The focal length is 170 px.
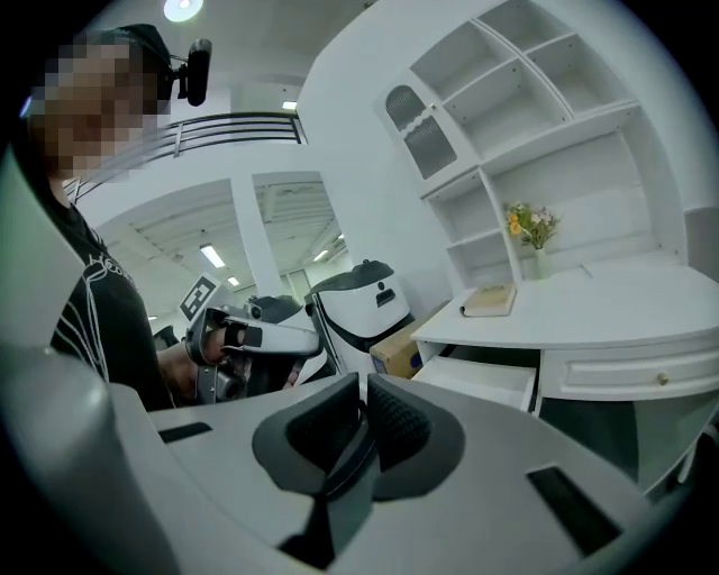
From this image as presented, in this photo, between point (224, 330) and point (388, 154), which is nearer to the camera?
point (224, 330)

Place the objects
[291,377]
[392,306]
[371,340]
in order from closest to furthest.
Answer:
[291,377] → [371,340] → [392,306]

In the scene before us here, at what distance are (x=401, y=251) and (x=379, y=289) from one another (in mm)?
447

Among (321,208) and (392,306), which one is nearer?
(392,306)

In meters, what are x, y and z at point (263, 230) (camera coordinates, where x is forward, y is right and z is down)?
(1.449, -0.935, -0.556)

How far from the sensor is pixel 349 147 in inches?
53.07

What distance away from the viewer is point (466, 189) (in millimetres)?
720

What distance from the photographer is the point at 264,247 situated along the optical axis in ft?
4.733

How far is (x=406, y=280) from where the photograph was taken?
135.8cm

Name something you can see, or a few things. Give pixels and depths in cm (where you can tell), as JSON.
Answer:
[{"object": "small flower pot", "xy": [530, 230]}, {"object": "drawer", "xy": [485, 380], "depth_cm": 41.8}]

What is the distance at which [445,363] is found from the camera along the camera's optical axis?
0.552 metres

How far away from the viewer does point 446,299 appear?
1.102 meters

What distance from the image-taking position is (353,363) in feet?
3.314

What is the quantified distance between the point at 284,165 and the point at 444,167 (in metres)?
1.829

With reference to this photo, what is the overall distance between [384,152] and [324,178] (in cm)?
103.8

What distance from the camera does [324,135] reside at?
1587mm

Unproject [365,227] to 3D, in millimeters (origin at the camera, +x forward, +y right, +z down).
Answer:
(1552, 43, -581)

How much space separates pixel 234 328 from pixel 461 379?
627mm
